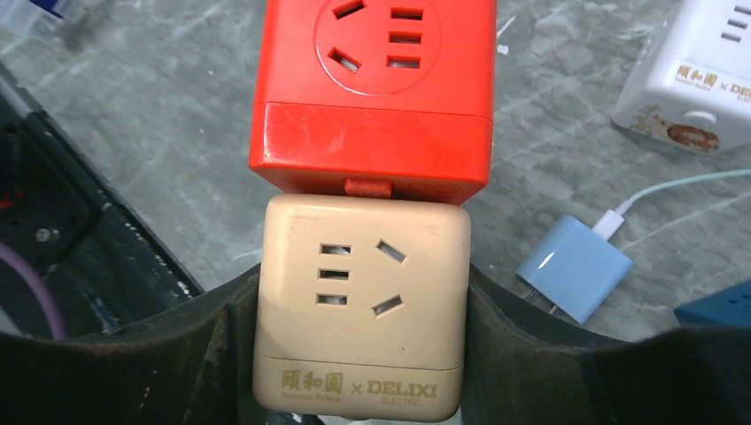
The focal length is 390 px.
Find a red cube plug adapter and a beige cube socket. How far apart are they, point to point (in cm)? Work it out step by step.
Red cube plug adapter: pixel (372, 88), depth ≈ 9.1 cm
Beige cube socket: pixel (361, 301), depth ≈ 9.6 cm
Offset in the image plane ≈ 5.2 cm
Depth offset = 9.6 − 9.1 = 0.5 cm
Straight-line distance = √(offset in the image plane² + depth offset²) = √(5.2² + 0.5²) = 5.2 cm
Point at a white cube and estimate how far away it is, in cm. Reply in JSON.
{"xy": [700, 79], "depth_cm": 16.7}
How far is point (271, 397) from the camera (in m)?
0.095
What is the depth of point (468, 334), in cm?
10.8
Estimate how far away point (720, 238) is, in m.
0.209
